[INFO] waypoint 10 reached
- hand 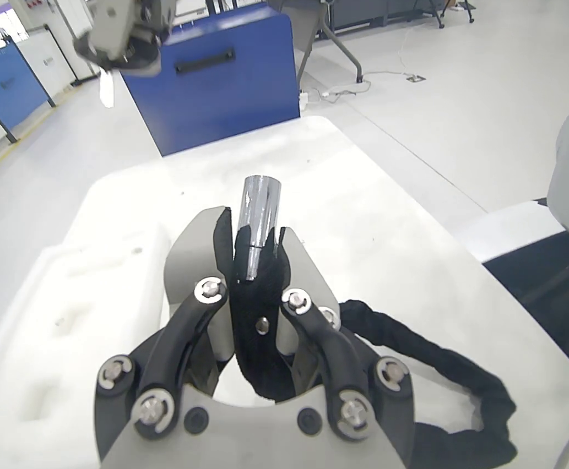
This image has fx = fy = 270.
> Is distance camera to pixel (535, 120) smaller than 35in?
no
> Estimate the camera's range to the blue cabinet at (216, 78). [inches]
23.4
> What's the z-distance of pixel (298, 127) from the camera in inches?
24.7
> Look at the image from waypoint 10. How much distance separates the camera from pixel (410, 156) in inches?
61.8
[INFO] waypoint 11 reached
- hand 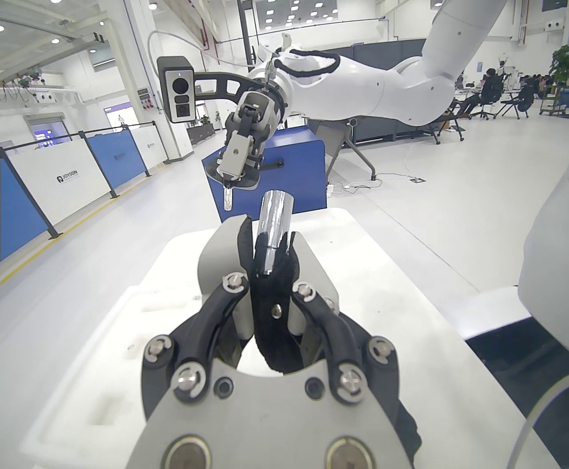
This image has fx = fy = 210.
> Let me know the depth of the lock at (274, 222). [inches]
5.0
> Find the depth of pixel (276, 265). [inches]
4.5
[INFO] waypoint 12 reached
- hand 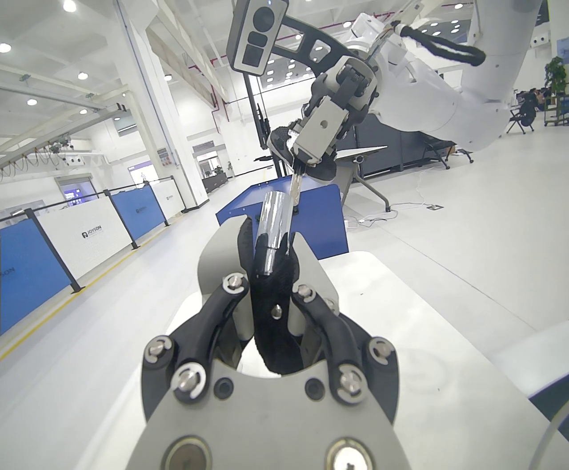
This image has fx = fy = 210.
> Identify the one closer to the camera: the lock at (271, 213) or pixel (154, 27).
lock at (271, 213)
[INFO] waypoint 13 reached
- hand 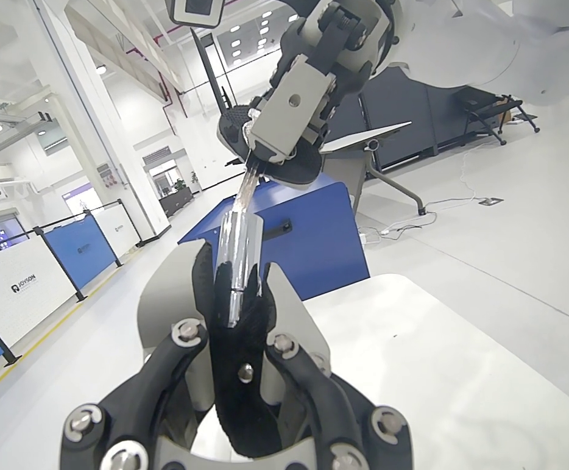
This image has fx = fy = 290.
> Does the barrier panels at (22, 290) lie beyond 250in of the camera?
no
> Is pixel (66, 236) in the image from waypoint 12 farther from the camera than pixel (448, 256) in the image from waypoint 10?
yes
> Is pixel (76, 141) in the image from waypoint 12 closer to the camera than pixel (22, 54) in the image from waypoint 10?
no
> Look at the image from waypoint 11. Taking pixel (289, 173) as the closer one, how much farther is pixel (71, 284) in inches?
38.0
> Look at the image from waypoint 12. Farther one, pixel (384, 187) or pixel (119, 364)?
pixel (384, 187)
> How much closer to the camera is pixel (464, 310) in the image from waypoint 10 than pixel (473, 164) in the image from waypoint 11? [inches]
85.6
